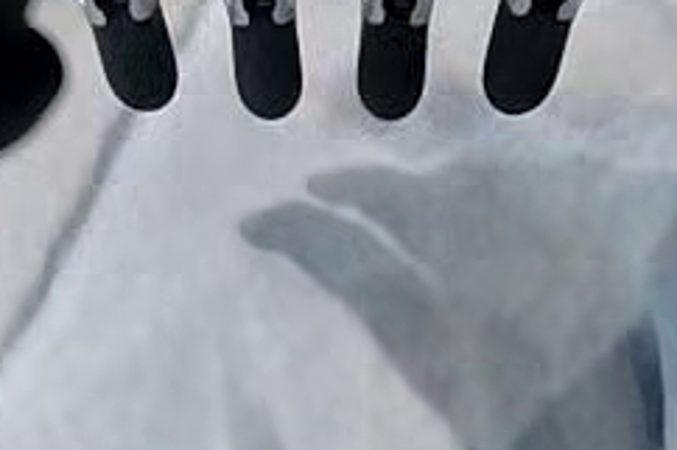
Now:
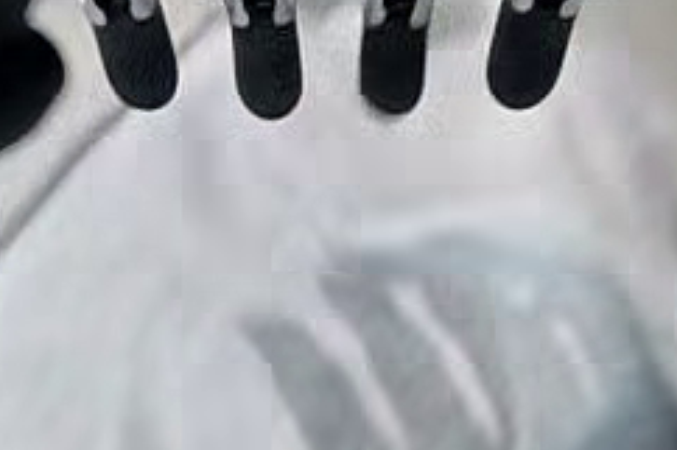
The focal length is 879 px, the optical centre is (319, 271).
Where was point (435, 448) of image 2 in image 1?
[567, 385]
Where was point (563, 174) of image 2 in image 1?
[657, 48]
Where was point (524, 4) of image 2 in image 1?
on the gripper
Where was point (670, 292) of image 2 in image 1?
out of view
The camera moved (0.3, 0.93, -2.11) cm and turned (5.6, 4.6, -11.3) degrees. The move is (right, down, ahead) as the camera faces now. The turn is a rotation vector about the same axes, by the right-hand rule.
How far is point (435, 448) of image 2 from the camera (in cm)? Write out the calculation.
Same point in image 1: (567, 385)
Lens distortion: small
With the camera's turn undone = (567, 385) rotated by (-5.6, -4.6, 11.3) degrees = (461, 510)
Parallax in y = 510 - 448 = 62 px
Pixels from centre = 510 - 271 = 239 px
Depth = (focal length * move down - pixels from centre * move ahead) / parallax = (879 * 0.93 - 239 * (-2.11)) / 62 = (817.47 - (-504.29)) / 62 = 1321.76 / 62 = 21.3 cm
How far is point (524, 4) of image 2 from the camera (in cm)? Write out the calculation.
Same point in image 1: it moves with the camera, so can't triangulate
Depth by eye ≈ 14.4 cm
